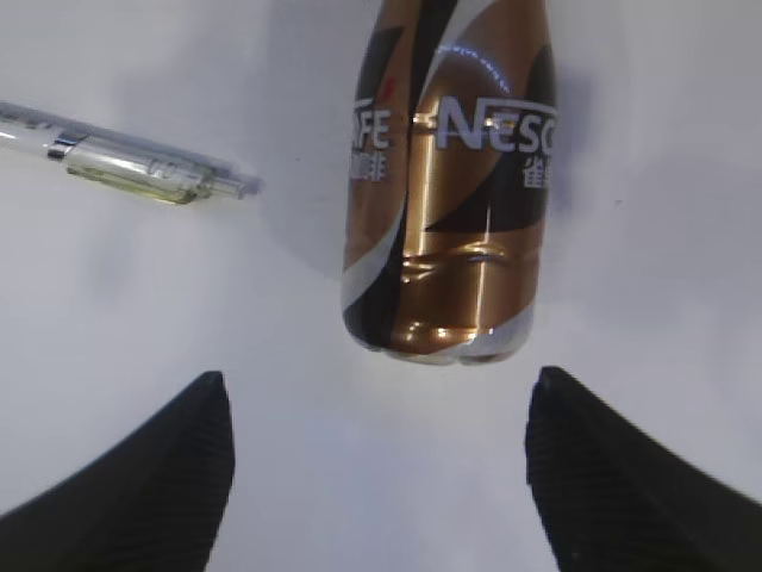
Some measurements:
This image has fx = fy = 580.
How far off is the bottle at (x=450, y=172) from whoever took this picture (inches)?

about 5.8in

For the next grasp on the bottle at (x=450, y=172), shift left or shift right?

right

